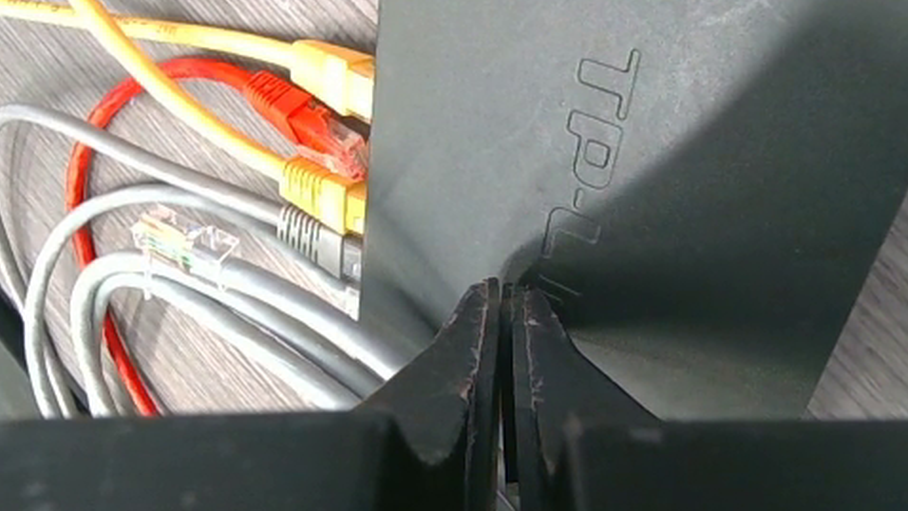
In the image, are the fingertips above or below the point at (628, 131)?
below
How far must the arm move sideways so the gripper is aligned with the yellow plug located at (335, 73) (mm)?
41 to the left
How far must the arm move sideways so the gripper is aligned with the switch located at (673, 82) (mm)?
27 to the right
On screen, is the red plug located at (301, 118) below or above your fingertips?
above
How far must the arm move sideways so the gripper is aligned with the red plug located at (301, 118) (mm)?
52 to the left
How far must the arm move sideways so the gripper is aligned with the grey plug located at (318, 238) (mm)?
49 to the left
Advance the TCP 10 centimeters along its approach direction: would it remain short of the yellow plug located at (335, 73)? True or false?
false
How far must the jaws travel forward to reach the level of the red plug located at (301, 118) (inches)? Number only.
2.1
